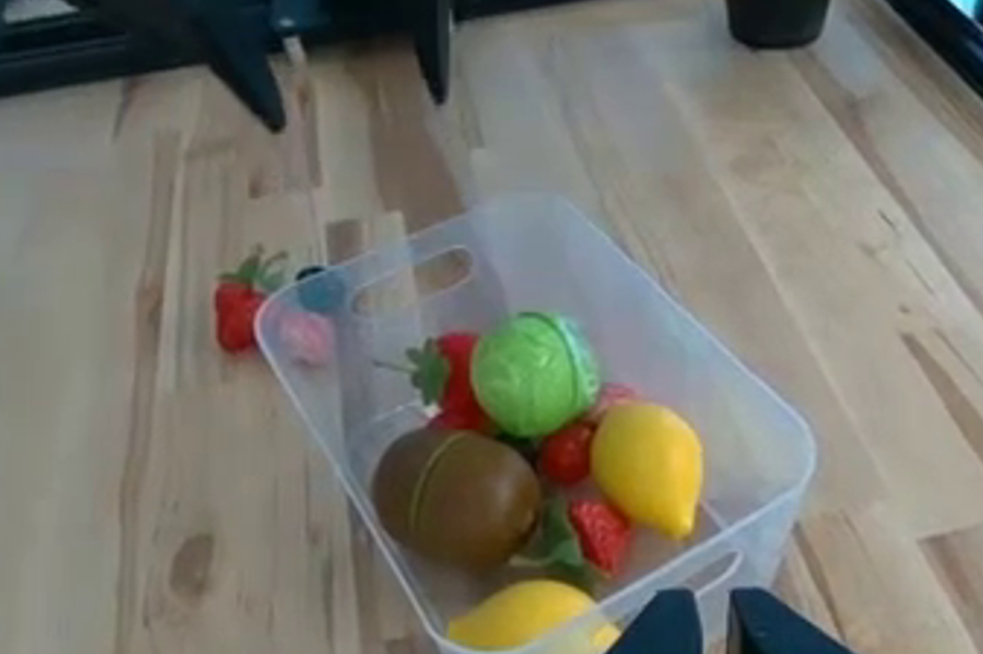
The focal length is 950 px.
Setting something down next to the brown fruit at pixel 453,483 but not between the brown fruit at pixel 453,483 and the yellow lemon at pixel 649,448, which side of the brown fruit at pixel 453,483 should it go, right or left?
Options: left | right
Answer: left
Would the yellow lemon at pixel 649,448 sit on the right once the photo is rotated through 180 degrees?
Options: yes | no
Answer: no
